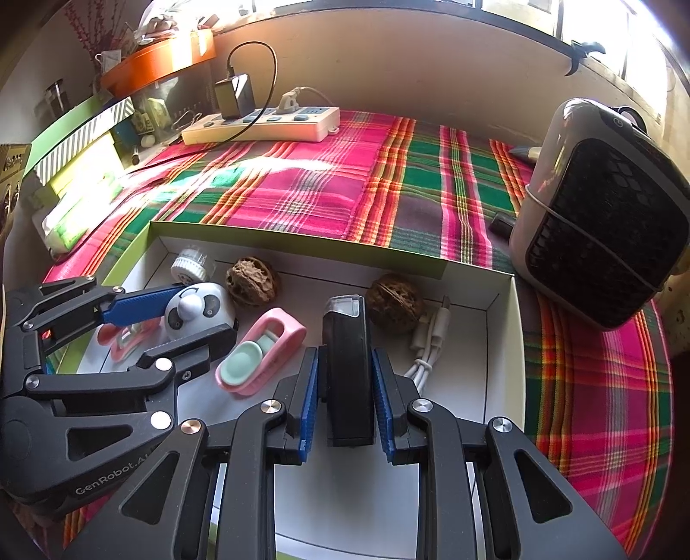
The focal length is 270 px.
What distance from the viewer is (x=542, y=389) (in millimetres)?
113

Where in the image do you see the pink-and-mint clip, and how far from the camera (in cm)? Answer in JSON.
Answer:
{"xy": [259, 353], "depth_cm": 11.1}

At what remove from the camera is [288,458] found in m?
0.065

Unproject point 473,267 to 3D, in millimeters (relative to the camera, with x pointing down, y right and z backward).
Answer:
(-11, 64, -120)

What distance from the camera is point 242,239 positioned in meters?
0.147

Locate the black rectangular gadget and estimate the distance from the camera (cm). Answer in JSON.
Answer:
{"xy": [348, 371], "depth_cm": 10.1}

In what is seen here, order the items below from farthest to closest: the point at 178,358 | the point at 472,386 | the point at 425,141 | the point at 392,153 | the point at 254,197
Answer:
the point at 425,141 > the point at 392,153 > the point at 254,197 > the point at 472,386 > the point at 178,358

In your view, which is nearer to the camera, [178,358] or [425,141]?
[178,358]

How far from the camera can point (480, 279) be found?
12.4 cm

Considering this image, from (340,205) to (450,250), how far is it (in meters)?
0.091

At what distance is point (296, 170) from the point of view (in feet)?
0.768

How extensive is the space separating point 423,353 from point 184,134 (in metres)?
0.457

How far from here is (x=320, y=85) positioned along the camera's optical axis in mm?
382

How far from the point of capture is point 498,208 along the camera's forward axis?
0.206 meters

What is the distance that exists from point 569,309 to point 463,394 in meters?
0.102

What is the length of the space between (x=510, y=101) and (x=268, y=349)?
1.563 ft

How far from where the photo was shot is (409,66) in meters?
0.310

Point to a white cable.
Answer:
(425, 345)

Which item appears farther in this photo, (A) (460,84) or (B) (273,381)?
(A) (460,84)

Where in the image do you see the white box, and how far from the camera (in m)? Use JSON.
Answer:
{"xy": [503, 340], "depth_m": 0.113}

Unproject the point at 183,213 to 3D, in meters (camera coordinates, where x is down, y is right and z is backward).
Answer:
(-0.072, -0.152, -0.213)
